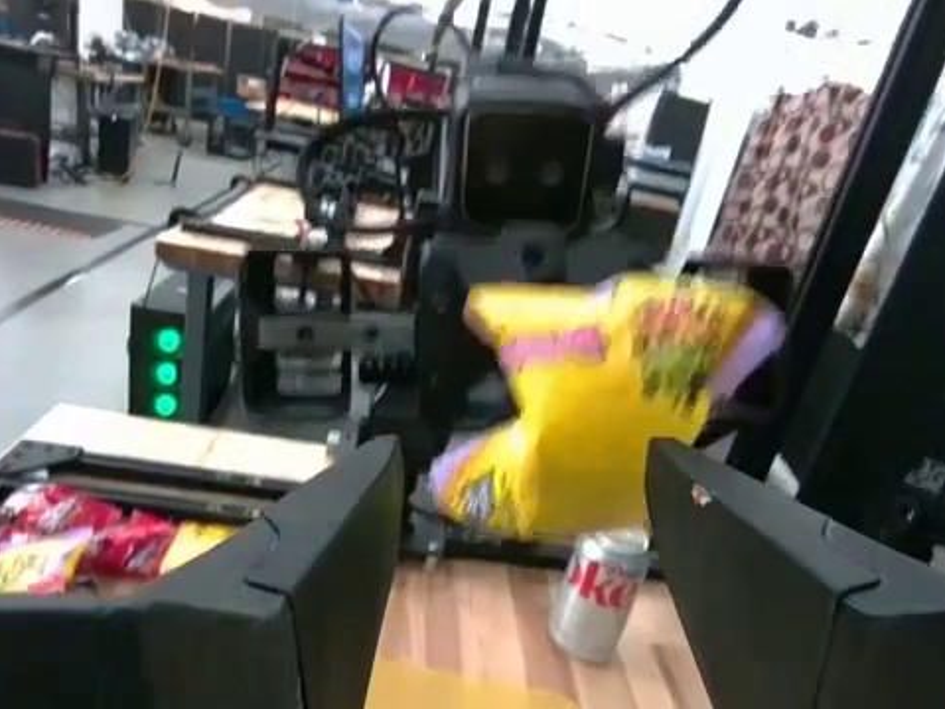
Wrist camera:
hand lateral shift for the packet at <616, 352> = Right: 1.7 cm.
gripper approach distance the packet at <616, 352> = 1.8 cm.
